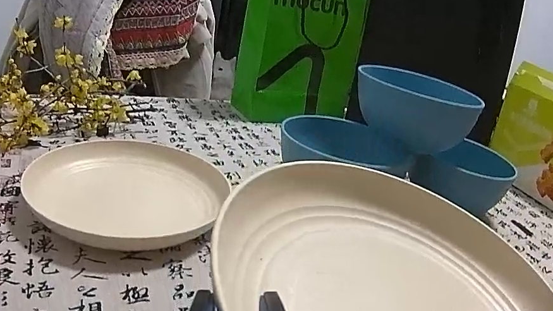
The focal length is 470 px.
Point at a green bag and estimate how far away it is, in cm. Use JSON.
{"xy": [305, 18], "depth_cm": 71.1}
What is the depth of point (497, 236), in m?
0.241
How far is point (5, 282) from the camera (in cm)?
32.4
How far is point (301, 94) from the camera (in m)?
0.776
